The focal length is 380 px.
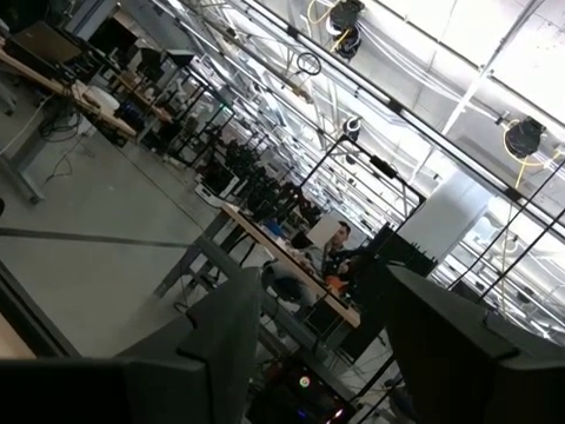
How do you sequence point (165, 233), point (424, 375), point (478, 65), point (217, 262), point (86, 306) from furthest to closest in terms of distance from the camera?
point (165, 233) > point (478, 65) > point (217, 262) > point (86, 306) > point (424, 375)

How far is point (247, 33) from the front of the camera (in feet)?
16.040

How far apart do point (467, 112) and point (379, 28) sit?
121.6cm

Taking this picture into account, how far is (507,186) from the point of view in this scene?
348.1 cm

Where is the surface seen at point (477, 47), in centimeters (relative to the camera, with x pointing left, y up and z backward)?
(-161.4, 136.0, -312.6)

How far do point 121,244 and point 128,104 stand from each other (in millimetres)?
2211

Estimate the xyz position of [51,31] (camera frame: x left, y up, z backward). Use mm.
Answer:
(1423, 1111, -2316)

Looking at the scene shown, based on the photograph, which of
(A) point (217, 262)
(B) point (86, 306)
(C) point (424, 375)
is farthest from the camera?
(A) point (217, 262)

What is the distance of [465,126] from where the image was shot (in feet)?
12.808

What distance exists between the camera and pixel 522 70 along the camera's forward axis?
295.6 centimetres

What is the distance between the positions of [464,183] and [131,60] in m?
4.028

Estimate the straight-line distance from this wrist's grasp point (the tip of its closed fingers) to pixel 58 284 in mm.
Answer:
2380

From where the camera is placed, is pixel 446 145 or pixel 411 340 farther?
pixel 446 145

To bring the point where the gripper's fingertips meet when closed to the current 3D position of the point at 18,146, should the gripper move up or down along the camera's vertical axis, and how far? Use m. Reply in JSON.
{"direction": "up", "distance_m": 0.489}

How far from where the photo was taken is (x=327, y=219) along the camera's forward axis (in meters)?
3.040

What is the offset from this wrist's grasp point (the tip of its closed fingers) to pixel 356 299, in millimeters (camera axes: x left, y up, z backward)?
(-568, -670, -2866)

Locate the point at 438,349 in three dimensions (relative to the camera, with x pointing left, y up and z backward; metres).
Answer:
(-0.030, -0.027, -0.073)

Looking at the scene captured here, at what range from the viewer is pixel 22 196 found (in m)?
2.576

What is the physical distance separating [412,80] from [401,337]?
14.630 ft

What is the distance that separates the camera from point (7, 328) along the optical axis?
1.342ft

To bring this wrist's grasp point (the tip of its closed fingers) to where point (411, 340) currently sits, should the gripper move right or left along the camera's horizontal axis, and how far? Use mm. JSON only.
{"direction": "right", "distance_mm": 19}

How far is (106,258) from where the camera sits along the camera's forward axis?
107.12 inches

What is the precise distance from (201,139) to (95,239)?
242.7cm

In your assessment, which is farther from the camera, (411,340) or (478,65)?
(478,65)

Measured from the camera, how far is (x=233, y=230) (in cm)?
302.6

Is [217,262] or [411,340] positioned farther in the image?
[217,262]

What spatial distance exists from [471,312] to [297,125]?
192.61 inches
